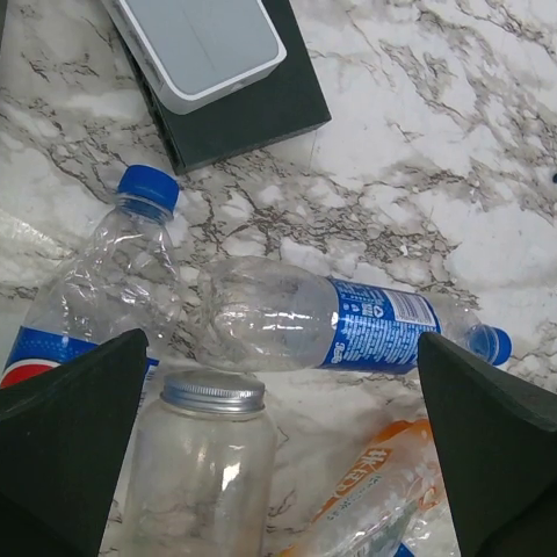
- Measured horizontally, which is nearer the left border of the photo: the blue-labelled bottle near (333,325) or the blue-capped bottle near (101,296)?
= the blue-capped bottle
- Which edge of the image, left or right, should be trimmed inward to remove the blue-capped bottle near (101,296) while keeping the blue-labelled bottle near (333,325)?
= left
